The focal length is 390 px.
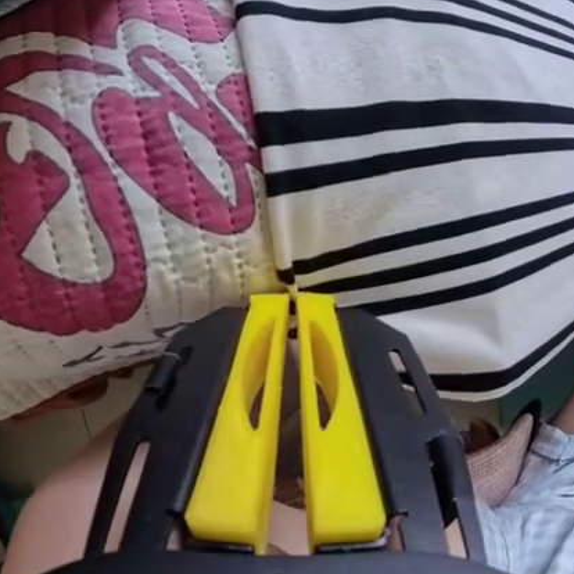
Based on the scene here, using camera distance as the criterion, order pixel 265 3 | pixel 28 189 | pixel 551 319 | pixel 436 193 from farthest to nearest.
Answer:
pixel 551 319 → pixel 436 193 → pixel 265 3 → pixel 28 189

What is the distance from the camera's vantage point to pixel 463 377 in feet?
0.737

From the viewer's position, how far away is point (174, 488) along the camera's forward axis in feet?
0.213

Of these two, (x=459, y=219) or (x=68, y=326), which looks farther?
(x=459, y=219)

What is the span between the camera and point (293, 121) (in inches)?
6.85

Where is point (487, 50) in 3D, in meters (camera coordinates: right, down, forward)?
(0.143, -0.169, 0.226)

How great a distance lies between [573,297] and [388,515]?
0.956 feet

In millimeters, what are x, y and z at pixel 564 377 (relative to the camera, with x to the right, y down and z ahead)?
(540, 176, 628)

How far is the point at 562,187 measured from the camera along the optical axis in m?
0.258

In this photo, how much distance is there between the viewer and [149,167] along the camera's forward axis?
0.513ft

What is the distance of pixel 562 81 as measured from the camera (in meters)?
0.267

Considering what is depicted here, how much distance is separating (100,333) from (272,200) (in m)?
0.101

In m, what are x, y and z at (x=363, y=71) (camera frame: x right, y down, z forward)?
(0.041, -0.117, 0.189)

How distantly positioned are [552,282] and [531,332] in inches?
1.84

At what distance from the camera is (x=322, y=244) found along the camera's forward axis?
0.189m

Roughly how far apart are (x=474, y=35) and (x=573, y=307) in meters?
0.220

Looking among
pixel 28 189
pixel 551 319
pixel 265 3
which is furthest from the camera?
pixel 551 319

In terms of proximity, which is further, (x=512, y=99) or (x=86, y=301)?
(x=512, y=99)

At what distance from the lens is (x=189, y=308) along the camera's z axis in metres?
0.183

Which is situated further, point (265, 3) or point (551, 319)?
point (551, 319)

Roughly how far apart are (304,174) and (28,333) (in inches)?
5.72

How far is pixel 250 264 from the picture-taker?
186 millimetres

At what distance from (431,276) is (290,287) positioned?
8.2cm
